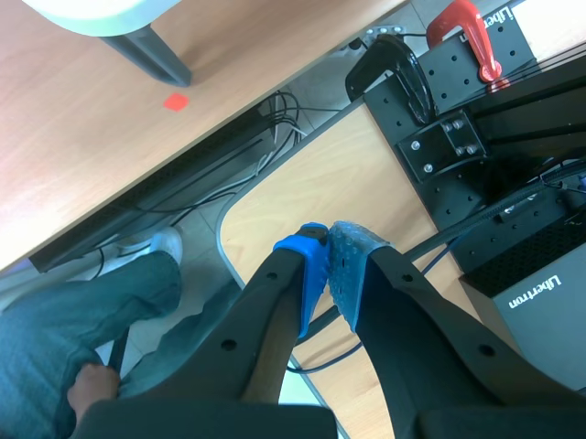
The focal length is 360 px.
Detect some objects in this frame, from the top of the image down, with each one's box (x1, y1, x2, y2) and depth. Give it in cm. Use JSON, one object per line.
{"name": "red clamp", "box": [427, 0, 502, 82], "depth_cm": 38.9}
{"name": "black metal bracket", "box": [364, 5, 586, 273], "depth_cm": 35.7}
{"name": "black metal bracket", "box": [345, 35, 436, 123], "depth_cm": 39.9}
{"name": "red square sticker", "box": [164, 93, 189, 112], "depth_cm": 42.9}

